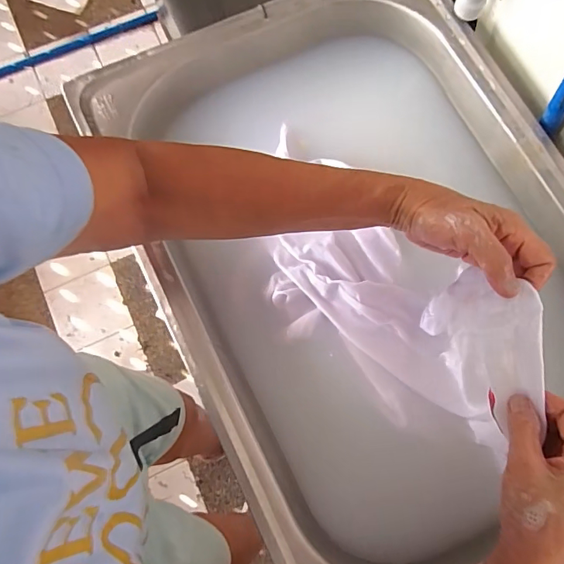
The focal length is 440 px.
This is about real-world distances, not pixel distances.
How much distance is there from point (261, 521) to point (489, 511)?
0.20 metres

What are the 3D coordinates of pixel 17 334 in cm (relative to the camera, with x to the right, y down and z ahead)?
(-13.7, 3.1, 26.5)

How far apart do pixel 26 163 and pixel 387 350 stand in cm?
31.0

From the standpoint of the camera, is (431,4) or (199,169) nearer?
(199,169)

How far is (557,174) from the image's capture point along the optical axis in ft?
1.28

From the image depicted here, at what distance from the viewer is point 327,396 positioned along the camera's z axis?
0.44 m

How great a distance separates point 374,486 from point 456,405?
11.1cm

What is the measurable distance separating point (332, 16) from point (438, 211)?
12.56 inches

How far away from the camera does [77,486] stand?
0.23 m

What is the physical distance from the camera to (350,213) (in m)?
0.34

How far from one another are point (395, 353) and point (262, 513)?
0.607ft

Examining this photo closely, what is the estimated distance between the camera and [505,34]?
46.2cm

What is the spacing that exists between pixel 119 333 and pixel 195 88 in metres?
0.93

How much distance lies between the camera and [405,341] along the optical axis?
0.42 m

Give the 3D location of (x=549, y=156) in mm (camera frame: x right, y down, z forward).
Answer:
(260, -121, 395)

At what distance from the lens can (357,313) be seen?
0.43 meters

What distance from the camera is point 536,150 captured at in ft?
1.31

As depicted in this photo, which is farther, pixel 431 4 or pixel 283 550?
pixel 431 4

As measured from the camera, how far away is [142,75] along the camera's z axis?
50.4cm

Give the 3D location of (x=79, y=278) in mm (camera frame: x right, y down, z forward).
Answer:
(-550, 1, 1379)
